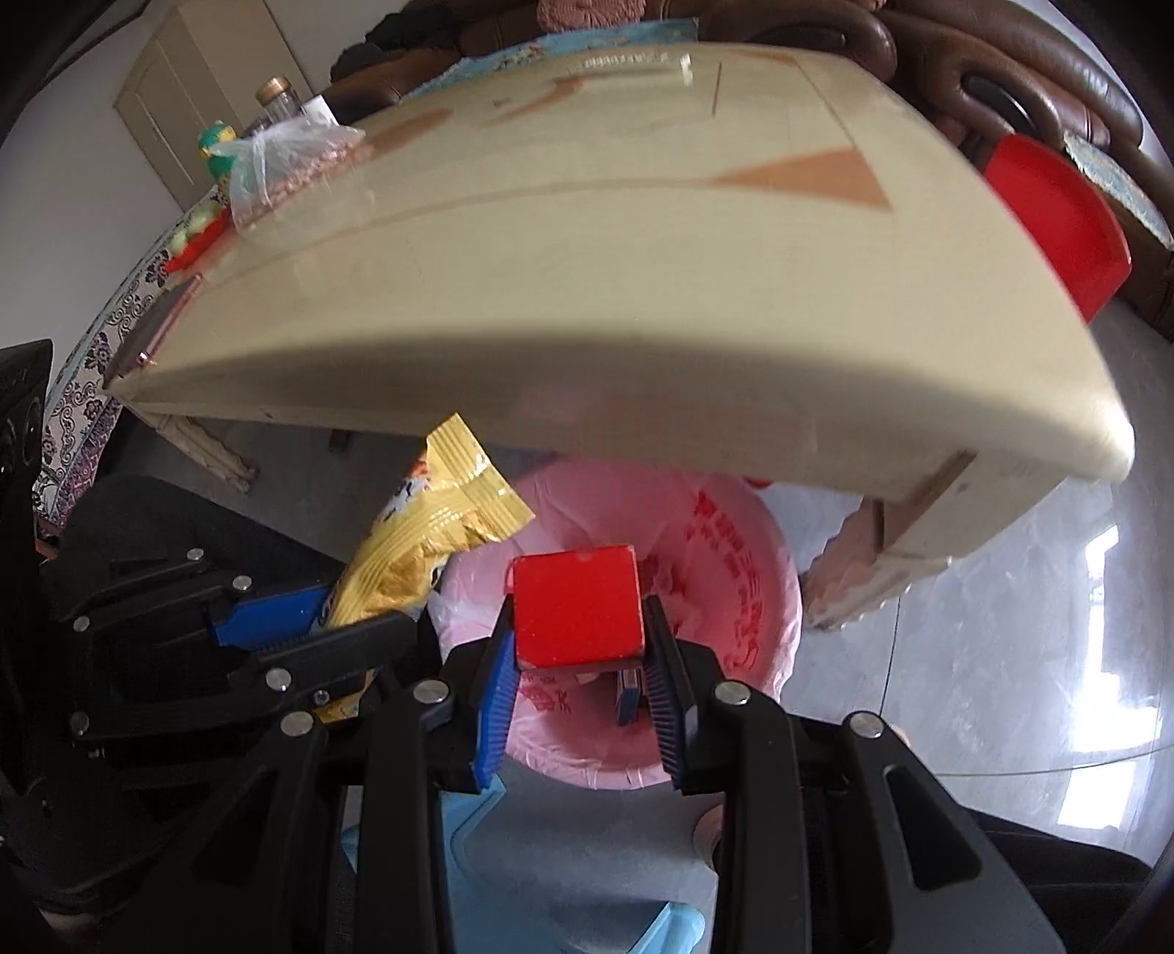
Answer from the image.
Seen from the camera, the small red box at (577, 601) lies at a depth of 10.5 centimetres.
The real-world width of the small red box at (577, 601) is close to 3.0 centimetres.
